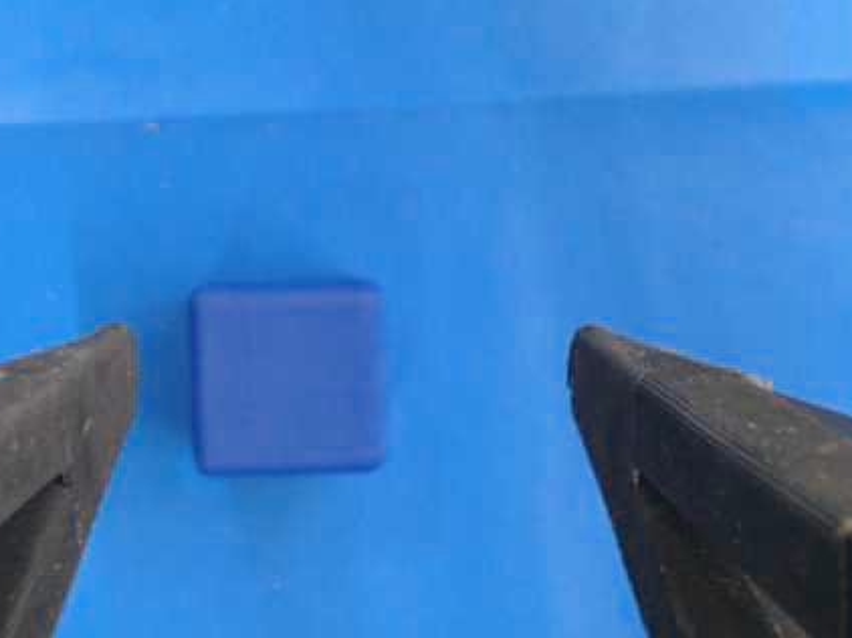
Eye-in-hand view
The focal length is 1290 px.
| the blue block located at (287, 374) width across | 40 mm. |
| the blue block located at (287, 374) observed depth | 266 mm. |
